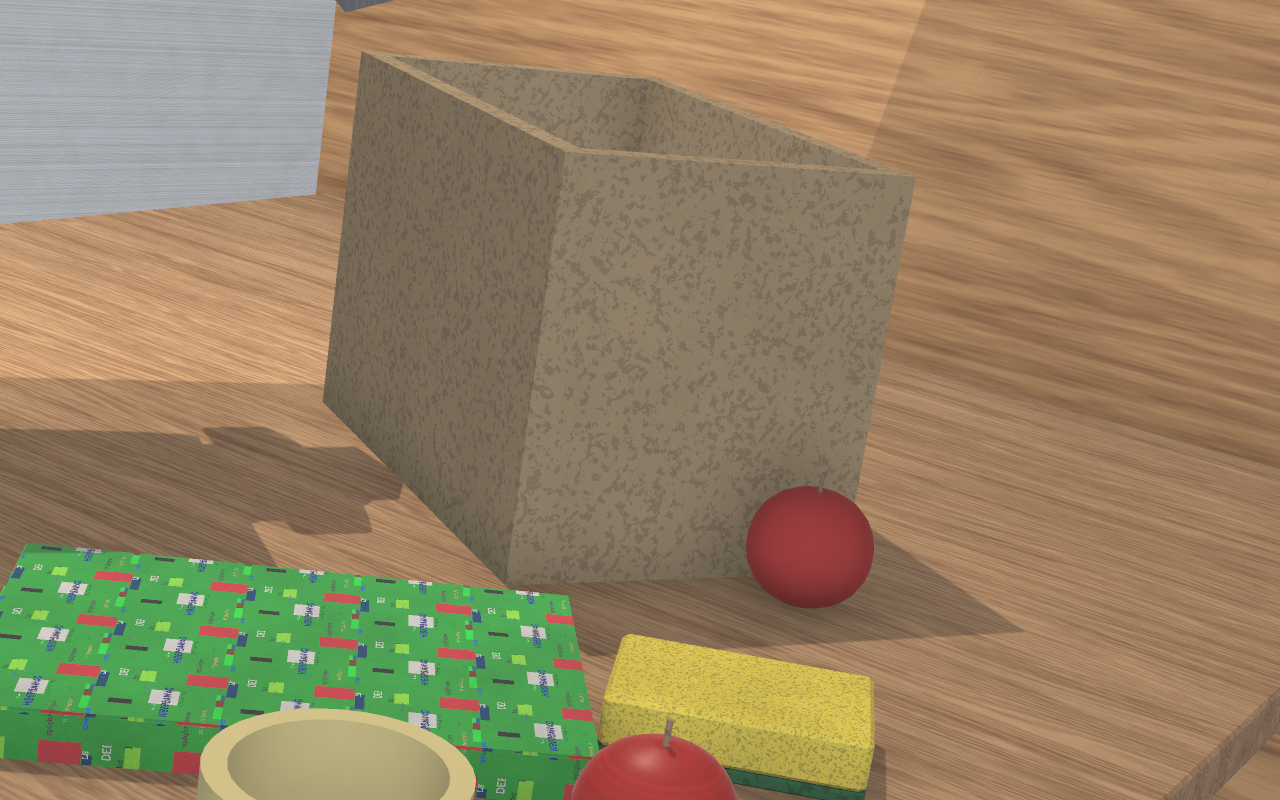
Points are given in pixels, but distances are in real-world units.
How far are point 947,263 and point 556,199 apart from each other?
2.209ft

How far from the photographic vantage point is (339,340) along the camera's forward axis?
4.059 feet

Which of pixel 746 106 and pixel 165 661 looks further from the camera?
pixel 746 106

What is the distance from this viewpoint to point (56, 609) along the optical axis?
85.1 centimetres

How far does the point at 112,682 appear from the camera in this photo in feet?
2.598

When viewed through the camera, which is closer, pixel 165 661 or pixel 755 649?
pixel 165 661

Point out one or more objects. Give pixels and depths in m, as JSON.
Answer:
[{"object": "sponge", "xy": [747, 715], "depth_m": 0.833}]

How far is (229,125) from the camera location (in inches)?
180.87

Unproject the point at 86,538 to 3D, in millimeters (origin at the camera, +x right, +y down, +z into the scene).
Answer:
(-270, 68, 988)

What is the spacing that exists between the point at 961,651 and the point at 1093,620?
11.0 centimetres

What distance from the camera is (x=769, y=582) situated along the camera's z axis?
3.363 ft

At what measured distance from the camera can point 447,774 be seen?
70.5 cm

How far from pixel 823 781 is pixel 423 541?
304 millimetres

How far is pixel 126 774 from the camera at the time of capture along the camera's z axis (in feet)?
2.513

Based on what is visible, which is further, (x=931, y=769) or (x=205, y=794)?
(x=931, y=769)

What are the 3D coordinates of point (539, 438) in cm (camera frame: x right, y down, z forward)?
(-4.9, 1.9, 99.4)

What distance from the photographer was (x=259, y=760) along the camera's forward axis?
716 mm

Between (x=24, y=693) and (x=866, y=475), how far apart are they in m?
0.643
